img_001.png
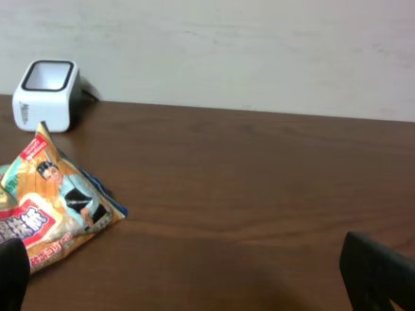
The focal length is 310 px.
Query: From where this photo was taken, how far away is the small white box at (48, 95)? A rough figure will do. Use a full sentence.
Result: From where the picture was taken, the small white box at (48, 95) is about 0.44 m away.
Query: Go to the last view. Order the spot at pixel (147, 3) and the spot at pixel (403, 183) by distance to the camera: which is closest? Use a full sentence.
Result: Between the spot at pixel (403, 183) and the spot at pixel (147, 3), the nearer to the camera turns out to be the spot at pixel (403, 183).
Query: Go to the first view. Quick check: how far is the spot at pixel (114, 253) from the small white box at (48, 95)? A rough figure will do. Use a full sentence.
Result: The direct distance between the spot at pixel (114, 253) and the small white box at (48, 95) works out to 0.29 m.
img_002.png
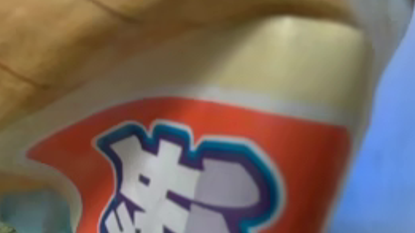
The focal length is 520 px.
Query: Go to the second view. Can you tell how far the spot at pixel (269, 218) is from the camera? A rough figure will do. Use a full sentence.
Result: As far as I can tell, the spot at pixel (269, 218) is 0.06 m from the camera.
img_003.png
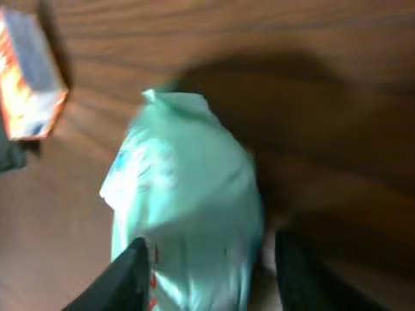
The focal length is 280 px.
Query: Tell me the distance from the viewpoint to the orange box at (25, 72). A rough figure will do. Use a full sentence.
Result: The orange box at (25, 72) has a depth from the camera of 0.17 m.
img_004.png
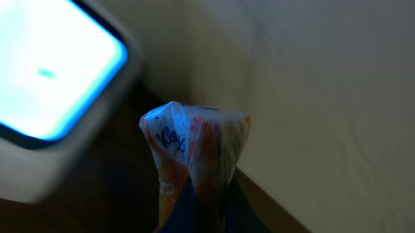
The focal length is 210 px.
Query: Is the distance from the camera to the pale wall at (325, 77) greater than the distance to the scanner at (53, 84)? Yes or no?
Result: yes
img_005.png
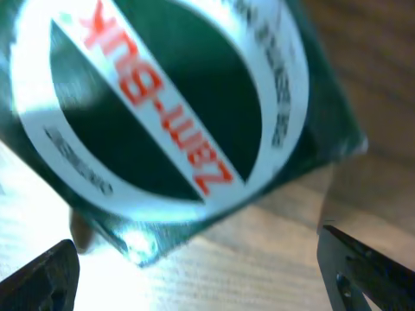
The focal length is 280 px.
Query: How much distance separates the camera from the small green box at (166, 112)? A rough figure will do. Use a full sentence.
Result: In camera coordinates, the small green box at (166, 112) has a depth of 0.05 m.
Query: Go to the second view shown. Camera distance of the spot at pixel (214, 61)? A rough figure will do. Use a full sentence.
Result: In camera coordinates, the spot at pixel (214, 61) has a depth of 0.06 m.
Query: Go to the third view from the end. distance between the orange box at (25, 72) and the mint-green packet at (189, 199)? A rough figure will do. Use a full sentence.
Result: The 3D distance between the orange box at (25, 72) and the mint-green packet at (189, 199) comes to 0.15 m.
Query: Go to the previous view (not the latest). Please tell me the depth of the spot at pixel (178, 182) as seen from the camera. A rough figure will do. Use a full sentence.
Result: From where the picture was taken, the spot at pixel (178, 182) is about 0.10 m away.
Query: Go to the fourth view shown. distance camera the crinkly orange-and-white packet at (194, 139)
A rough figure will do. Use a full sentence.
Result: The crinkly orange-and-white packet at (194, 139) is at a depth of 0.08 m.
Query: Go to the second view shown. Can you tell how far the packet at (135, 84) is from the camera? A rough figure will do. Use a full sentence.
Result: Seen from the camera, the packet at (135, 84) lies at a depth of 0.06 m.
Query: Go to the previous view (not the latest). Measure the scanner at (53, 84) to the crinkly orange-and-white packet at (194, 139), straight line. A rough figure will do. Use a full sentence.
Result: The estimated distance from the crinkly orange-and-white packet at (194, 139) to the scanner at (53, 84) is 0.09 m.
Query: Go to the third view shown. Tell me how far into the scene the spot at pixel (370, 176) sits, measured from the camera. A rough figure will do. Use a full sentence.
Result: From the lens, the spot at pixel (370, 176) is about 0.08 m away.
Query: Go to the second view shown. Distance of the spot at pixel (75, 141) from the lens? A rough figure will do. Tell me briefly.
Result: The depth of the spot at pixel (75, 141) is 0.07 m.
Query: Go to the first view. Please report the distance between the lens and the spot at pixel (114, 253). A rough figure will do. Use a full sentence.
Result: The distance between the lens and the spot at pixel (114, 253) is 0.29 m.
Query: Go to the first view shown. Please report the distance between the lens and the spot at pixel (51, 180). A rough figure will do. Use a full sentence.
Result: From where the picture was taken, the spot at pixel (51, 180) is about 0.27 m away.
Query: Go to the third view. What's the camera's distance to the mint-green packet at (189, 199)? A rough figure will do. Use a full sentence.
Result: The mint-green packet at (189, 199) is at a depth of 0.09 m.
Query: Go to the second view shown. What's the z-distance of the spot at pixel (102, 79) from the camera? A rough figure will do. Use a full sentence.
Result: The camera is separated from the spot at pixel (102, 79) by 0.06 m.
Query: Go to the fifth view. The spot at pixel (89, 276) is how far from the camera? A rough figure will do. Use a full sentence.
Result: The camera sees the spot at pixel (89, 276) at a depth of 0.10 m.
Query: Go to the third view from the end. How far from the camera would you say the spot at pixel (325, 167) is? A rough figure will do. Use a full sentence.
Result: The distance between the lens and the spot at pixel (325, 167) is 0.09 m.
